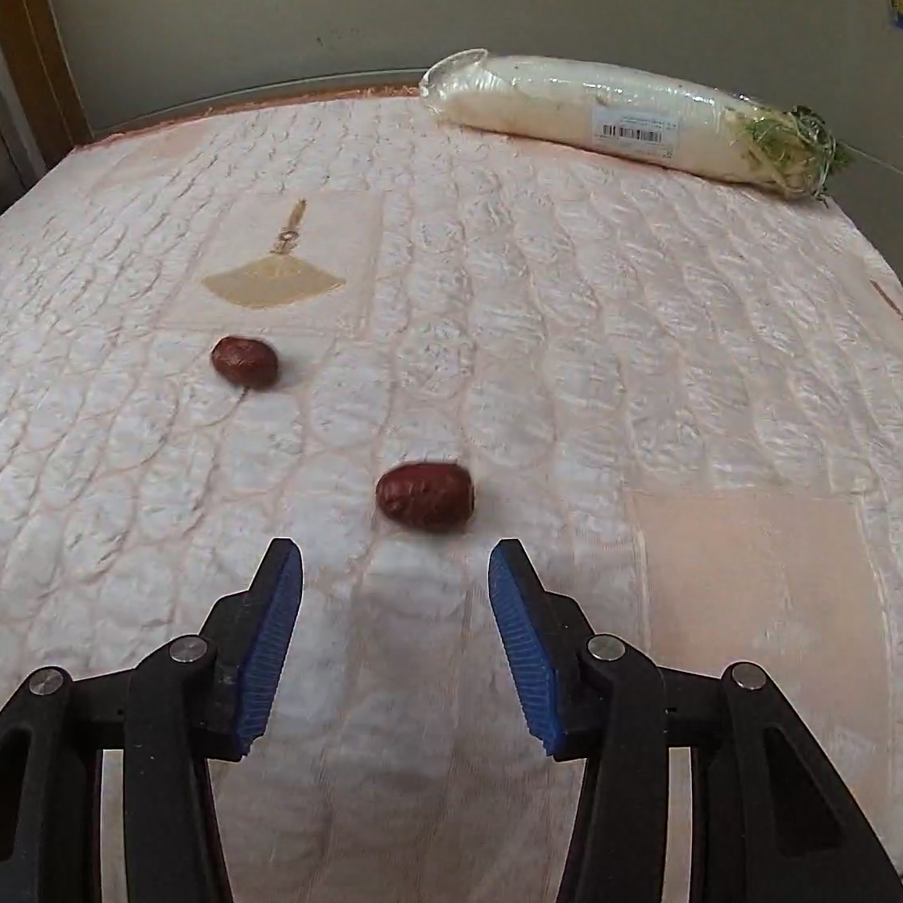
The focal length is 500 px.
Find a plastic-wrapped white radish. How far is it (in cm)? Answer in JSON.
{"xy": [640, 115], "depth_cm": 25.1}
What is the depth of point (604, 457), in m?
0.153
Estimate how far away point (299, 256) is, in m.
0.243
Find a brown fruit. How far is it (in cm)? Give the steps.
Position in the image: (430, 497)
Opposite edges: (376, 496), (474, 496)
Apparent size = 474 − 376 = 98 px
Real size ≈ 2.7 cm
Depth = focal length × real size ÷ apparent size = 500 × 2.7 ÷ 98 = 13.8 cm
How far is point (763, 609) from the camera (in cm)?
11.1
